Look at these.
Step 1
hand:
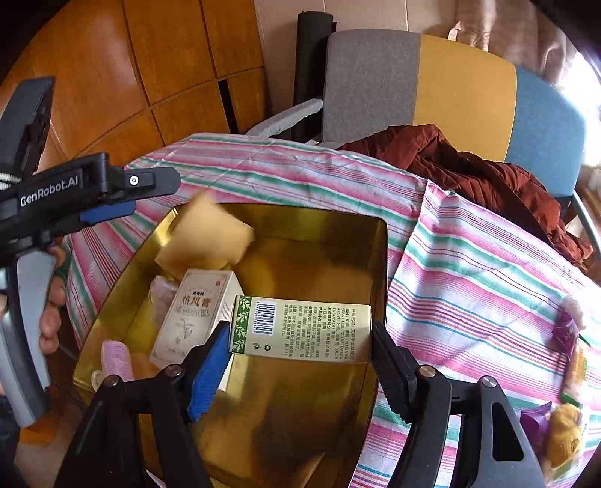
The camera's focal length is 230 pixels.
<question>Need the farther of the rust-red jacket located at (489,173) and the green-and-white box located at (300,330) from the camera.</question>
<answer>the rust-red jacket</answer>
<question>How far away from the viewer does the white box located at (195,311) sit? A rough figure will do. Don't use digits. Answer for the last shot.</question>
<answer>seventeen centimetres</answer>
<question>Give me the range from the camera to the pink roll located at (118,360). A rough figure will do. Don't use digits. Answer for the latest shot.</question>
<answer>sixteen centimetres</answer>
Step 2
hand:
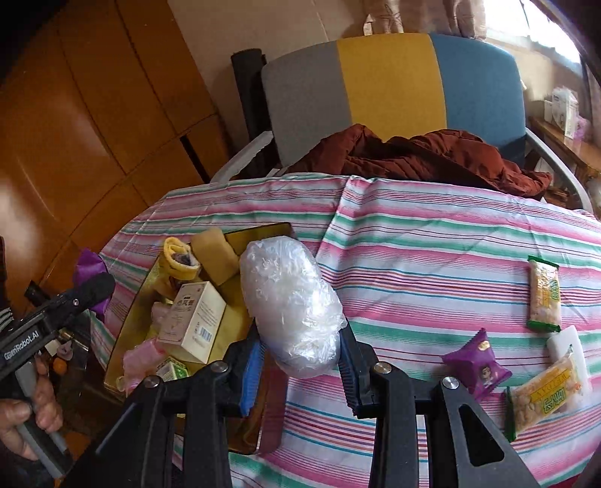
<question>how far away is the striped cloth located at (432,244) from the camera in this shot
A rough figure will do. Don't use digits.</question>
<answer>twenty-eight centimetres</answer>
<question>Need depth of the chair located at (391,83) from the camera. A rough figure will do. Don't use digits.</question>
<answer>sixty-one centimetres</answer>
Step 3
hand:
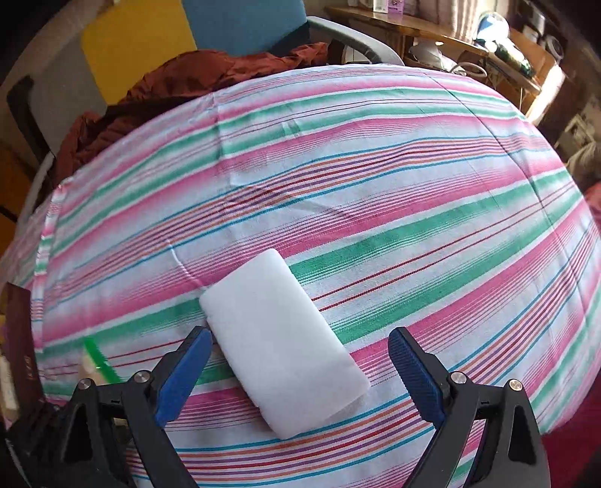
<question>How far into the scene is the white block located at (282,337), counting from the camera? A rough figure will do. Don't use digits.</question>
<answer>eleven centimetres</answer>
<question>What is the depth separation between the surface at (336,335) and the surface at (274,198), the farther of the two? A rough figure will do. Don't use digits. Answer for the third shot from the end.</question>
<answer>twenty-three centimetres</answer>
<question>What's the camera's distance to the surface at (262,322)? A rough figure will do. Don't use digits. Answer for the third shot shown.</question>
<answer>twelve centimetres</answer>
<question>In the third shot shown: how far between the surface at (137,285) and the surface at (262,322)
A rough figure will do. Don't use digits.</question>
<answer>twelve centimetres</answer>
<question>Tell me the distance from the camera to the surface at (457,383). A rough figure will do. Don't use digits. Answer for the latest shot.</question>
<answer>six centimetres</answer>
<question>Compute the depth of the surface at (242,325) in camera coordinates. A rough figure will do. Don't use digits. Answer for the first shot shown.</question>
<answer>eleven centimetres</answer>
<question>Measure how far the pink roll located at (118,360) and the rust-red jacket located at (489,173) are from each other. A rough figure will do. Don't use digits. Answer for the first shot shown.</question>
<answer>sixty-seven centimetres</answer>
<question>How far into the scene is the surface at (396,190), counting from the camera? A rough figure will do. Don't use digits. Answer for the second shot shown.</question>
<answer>thirty-seven centimetres</answer>
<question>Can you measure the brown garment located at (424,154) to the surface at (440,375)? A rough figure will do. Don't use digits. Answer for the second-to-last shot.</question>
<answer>forty-five centimetres</answer>
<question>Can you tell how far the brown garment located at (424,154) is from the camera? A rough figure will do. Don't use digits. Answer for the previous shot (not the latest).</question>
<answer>forty-two centimetres</answer>
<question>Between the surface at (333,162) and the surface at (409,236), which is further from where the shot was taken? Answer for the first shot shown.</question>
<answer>the surface at (333,162)</answer>
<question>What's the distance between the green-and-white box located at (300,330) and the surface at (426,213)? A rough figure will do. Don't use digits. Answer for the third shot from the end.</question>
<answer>twenty-eight centimetres</answer>
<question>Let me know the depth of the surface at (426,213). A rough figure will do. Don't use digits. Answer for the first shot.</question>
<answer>twenty-nine centimetres</answer>
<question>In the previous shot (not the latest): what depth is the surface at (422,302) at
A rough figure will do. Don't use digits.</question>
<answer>twenty-three centimetres</answer>
